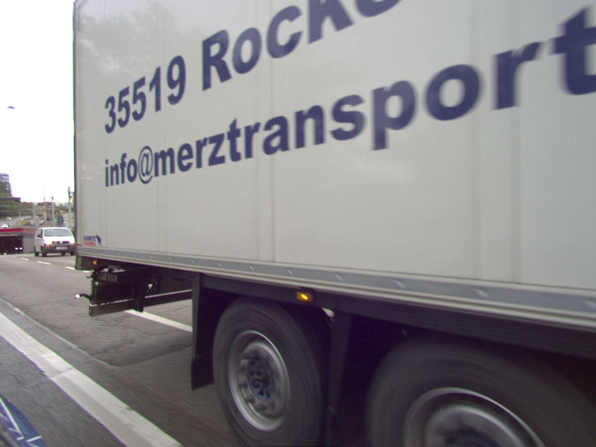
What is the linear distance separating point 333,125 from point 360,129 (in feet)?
0.68

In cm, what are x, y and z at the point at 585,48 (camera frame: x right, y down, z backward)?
(89, -53, -115)

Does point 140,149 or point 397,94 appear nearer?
point 397,94

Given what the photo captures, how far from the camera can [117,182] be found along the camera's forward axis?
11.5ft

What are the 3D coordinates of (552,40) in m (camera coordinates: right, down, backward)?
(0.82, -0.57, -1.20)

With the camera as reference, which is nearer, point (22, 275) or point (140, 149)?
point (140, 149)

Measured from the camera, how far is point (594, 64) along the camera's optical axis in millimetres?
1118

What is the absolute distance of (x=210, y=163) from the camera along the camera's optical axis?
101 inches

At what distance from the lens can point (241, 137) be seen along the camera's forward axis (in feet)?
7.17

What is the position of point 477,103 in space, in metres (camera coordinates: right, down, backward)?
(0.63, -0.41, -1.30)

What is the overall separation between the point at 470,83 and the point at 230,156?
130cm

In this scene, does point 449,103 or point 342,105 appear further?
point 342,105

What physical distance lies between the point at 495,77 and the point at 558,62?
7.1 inches

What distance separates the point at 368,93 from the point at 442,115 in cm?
36

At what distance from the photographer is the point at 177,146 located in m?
2.64

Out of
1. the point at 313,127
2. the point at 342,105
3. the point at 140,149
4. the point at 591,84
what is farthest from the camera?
the point at 140,149

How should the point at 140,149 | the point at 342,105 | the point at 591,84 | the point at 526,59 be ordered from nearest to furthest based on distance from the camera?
the point at 591,84 < the point at 526,59 < the point at 342,105 < the point at 140,149

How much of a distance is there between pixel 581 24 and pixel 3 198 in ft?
161

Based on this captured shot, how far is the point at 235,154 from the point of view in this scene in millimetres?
2052

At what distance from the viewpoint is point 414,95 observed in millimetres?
1352

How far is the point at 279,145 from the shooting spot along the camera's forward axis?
83.8 inches

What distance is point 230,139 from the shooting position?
2139 millimetres

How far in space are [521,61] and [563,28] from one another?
5.4 inches
